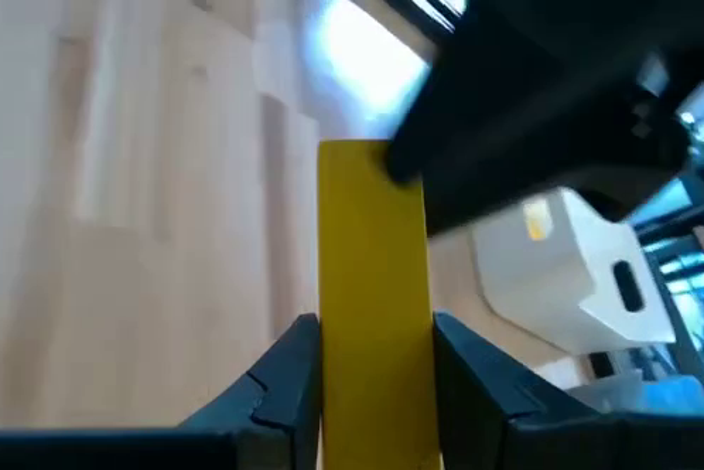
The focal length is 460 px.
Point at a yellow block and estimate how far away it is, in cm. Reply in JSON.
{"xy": [380, 433], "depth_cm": 8.9}
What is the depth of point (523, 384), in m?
0.071
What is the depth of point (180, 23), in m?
0.245
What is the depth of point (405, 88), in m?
0.419
